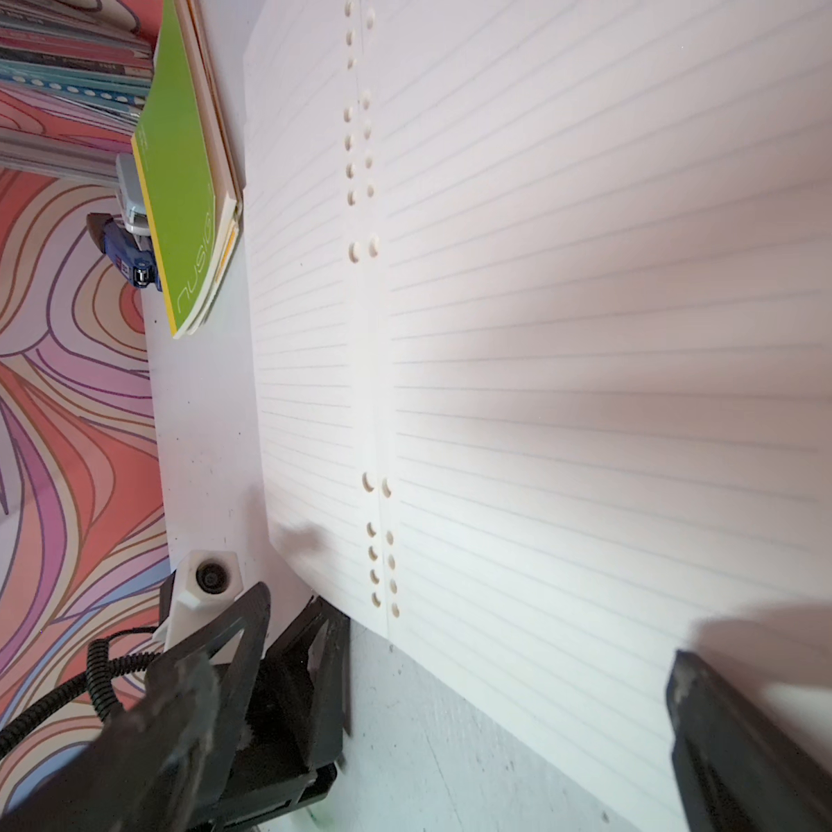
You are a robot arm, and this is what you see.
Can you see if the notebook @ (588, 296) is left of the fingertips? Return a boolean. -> False
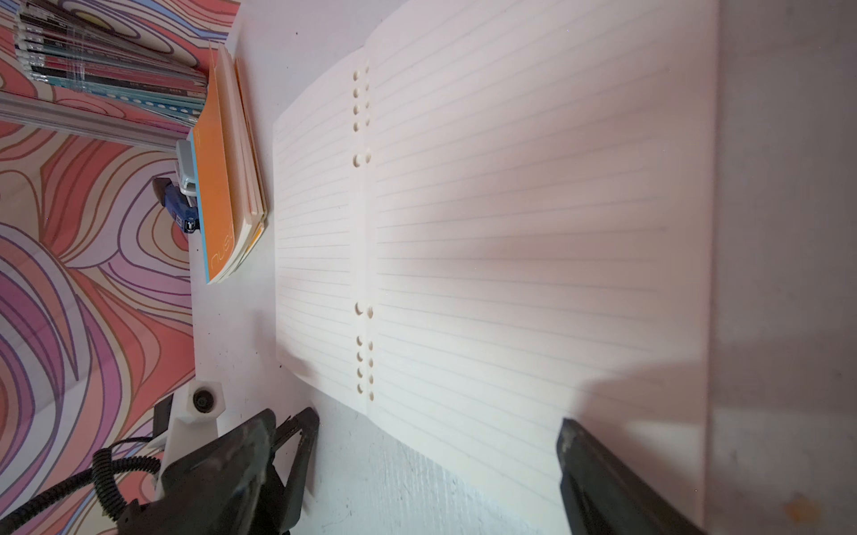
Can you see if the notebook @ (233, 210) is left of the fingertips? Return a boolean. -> True
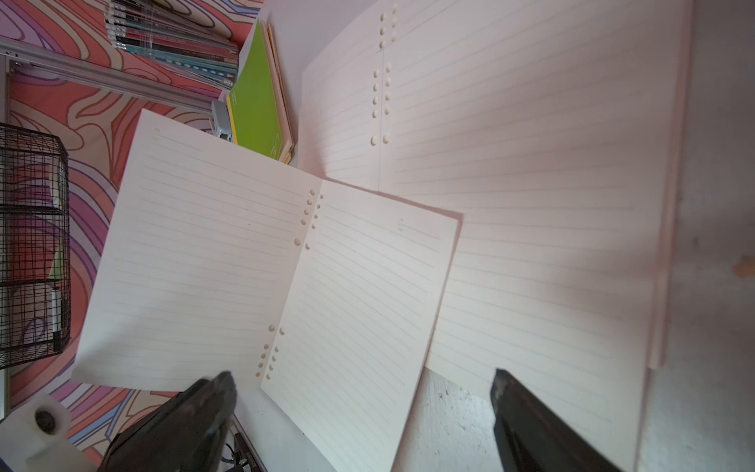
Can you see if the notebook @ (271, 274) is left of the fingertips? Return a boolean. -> True
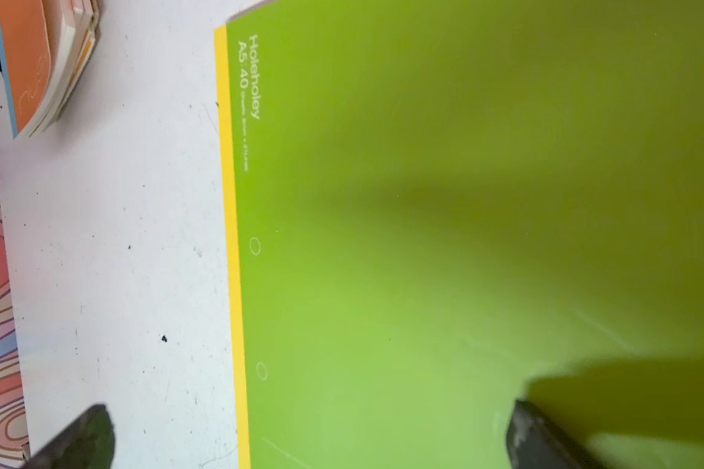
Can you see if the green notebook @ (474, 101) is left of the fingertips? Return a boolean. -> False
